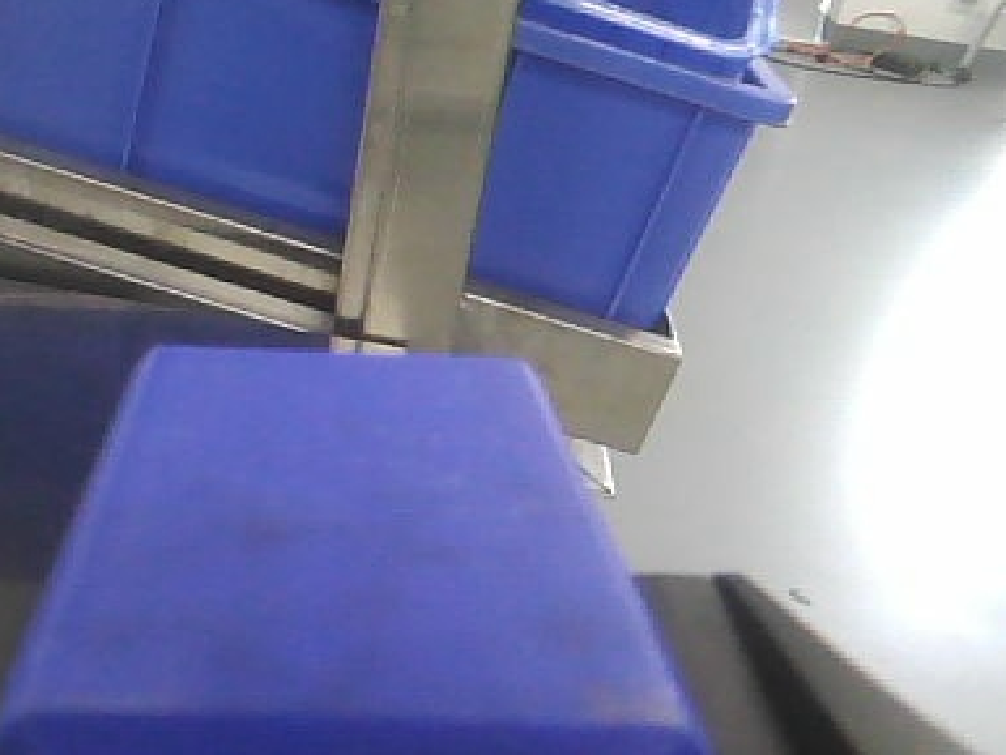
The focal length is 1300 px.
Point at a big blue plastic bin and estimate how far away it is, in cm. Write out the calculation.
Location: (343, 711)
Opposite edges: (16, 667), (667, 667)
Size in the image = 667 − 16 = 651 px
Actual size ≈ 3.7 cm
Depth = focal length × actual size ÷ size in the image = 1300 × 3.7 ÷ 651 = 7.4 cm
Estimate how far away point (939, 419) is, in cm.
219.4
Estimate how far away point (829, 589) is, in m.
1.747
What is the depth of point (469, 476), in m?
0.098
